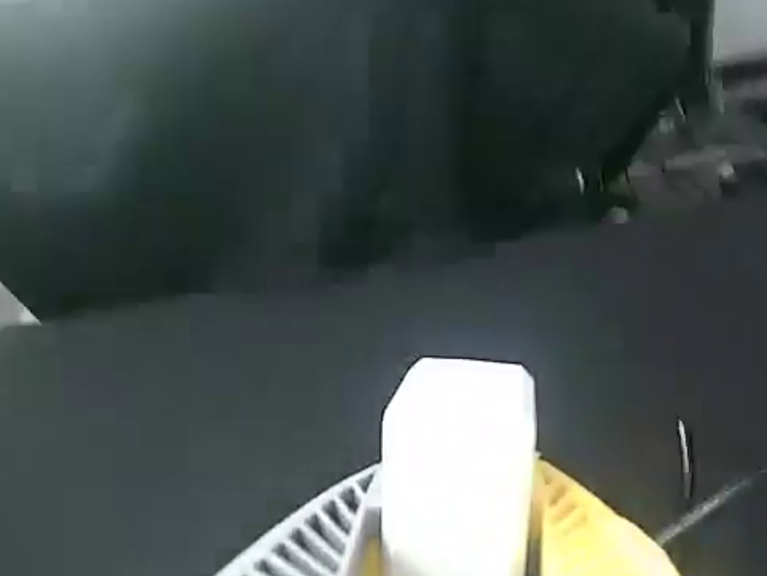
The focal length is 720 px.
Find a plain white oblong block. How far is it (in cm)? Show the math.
Position in the image: (458, 422)
Opposite edges: (381, 531), (526, 541)
Span in the image = √((526 − 381)² + (541 − 531)²) = 145 px
Real span ≈ 2.2 cm
Distance = focal length × real span / span in the image = 720 × 2.2 / 145 = 10.9 cm
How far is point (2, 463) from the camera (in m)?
0.456
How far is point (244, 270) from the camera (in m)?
0.515
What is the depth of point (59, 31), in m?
0.423
